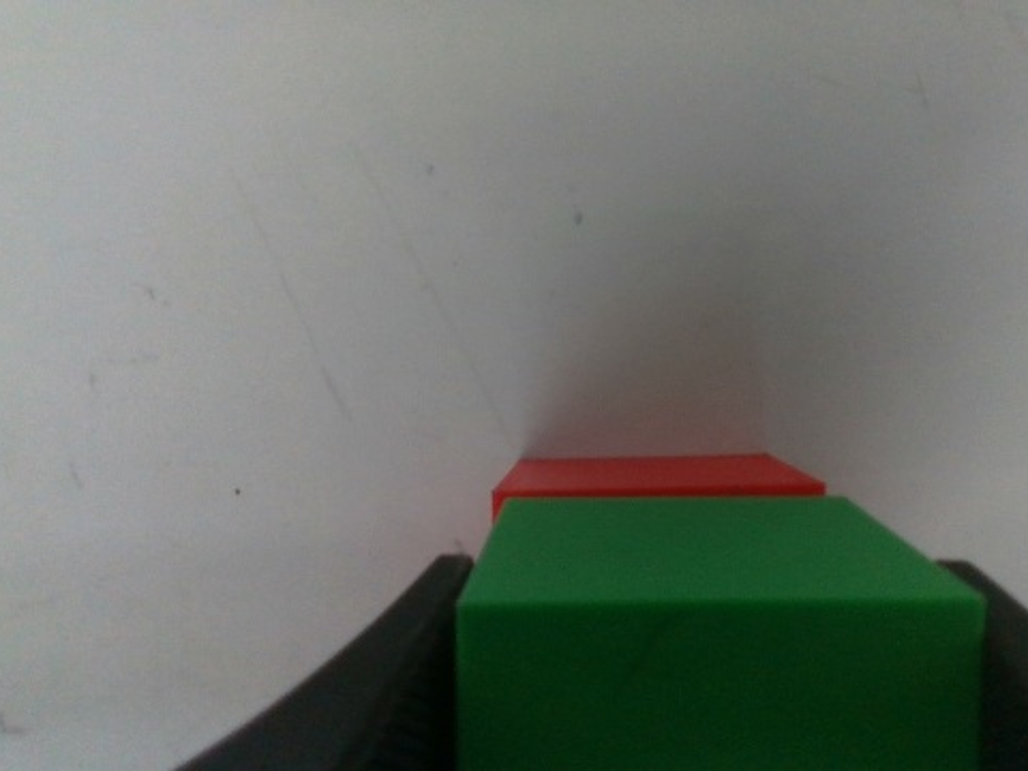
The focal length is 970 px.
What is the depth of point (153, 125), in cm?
18.0
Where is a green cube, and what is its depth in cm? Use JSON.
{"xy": [699, 632], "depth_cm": 10.5}
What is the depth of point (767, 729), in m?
0.106
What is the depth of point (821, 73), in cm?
19.0
